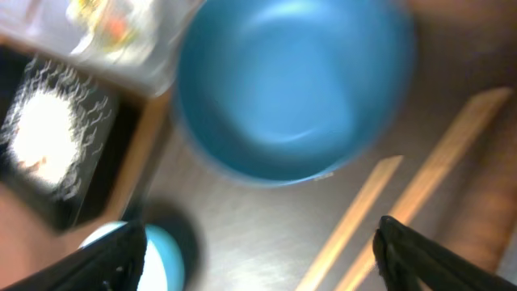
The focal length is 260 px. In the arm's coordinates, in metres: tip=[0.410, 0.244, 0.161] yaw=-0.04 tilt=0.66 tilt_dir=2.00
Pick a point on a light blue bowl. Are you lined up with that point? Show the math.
Light blue bowl: pixel (295, 67)
Spot straight below the gripper: (313, 205)
Offset right in the image: about -0.015 m
Offset up in the image: about 0.138 m
Image right, in the arm's axes = (cos(yaw), sin(yaw)) = (cos(-0.04), sin(-0.04)) = (0.999, -0.040)
Image up, in the arm's axes = (-sin(yaw), cos(yaw)) = (0.040, 0.999)
Move = offset right * image right + offset up * image up = -0.015 * (0.999, -0.040) + 0.138 * (0.040, 0.999) = (-0.009, 0.138) m
Target = tip + move = (0.410, 0.244) + (-0.009, 0.138) = (0.401, 0.382) m
Distance to move = sqrt((-0.009)^2 + 0.138^2) = 0.138 m
Lined up (within 0.02 m)? 0.138 >= 0.02, so no
